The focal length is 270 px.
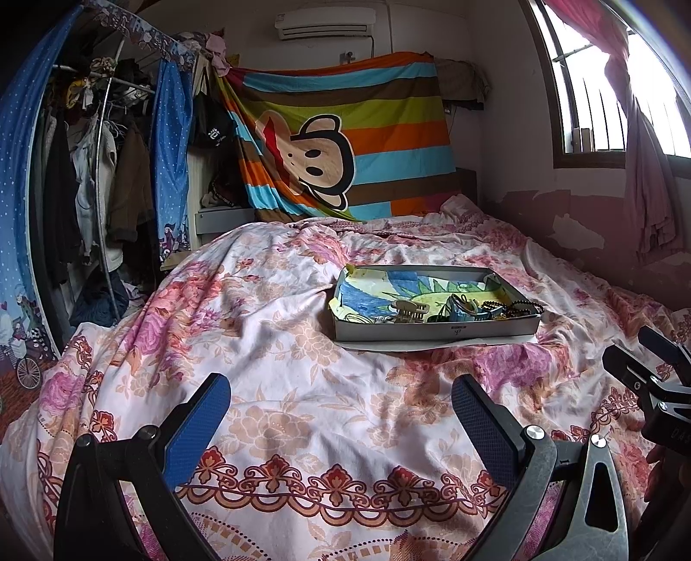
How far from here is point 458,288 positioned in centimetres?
54.4

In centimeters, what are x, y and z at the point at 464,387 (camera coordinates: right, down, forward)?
(5.1, 3.6, 9.8)

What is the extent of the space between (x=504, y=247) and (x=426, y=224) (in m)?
0.521

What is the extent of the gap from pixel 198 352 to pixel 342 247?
68.0 cm

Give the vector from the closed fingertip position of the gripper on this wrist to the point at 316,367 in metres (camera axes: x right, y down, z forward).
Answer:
(-0.030, 0.046, 0.187)

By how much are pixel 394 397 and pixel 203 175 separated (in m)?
1.654

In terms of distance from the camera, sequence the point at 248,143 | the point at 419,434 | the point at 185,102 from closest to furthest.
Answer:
the point at 419,434, the point at 185,102, the point at 248,143

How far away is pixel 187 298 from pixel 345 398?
14.07 inches

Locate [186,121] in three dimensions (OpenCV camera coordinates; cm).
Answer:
(-75.8, -87.9, 91.1)

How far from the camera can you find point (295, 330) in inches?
14.02

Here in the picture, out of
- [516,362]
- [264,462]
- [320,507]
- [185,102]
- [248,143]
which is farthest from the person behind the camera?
[248,143]

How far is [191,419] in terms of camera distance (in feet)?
0.242

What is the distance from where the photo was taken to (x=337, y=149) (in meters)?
1.547

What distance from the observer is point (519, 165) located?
1.224 m

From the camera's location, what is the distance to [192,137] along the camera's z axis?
104.8 cm

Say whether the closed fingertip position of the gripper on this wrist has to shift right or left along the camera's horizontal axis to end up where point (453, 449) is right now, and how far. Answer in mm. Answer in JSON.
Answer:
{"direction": "right", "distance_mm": 99}

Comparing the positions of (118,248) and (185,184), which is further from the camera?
(185,184)

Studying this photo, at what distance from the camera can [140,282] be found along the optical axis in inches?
43.18

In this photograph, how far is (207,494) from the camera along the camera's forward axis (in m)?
0.124

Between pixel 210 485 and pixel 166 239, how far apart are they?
1.191 metres

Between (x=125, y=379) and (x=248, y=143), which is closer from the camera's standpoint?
(x=125, y=379)

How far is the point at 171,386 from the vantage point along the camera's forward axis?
226mm

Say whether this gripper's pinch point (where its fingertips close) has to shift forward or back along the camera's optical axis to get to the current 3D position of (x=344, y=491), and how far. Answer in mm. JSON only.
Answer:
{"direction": "forward", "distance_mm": 25}

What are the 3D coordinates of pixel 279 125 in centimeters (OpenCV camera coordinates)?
(-40.0, -113.1, 140.6)

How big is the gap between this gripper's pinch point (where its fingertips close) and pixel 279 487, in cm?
9.8

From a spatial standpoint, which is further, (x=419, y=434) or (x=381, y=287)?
(x=381, y=287)

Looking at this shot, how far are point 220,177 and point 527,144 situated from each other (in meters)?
1.904
